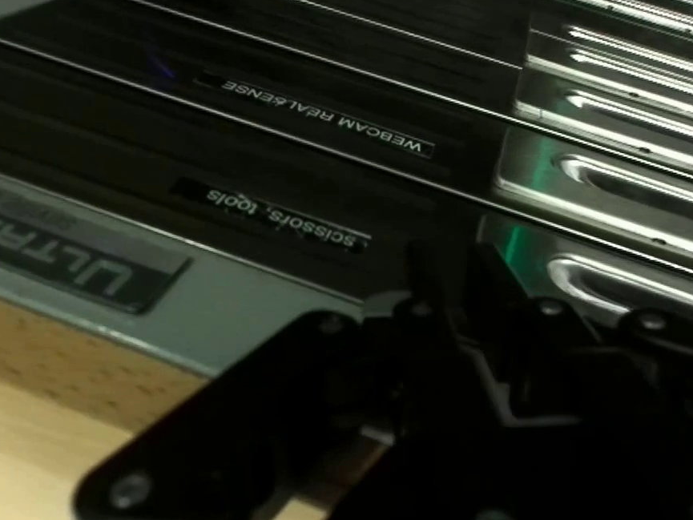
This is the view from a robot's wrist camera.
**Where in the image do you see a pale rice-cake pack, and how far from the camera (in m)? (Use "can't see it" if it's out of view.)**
can't see it

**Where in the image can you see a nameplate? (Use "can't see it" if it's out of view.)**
x=28, y=219

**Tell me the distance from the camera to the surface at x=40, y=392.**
~0.154 m

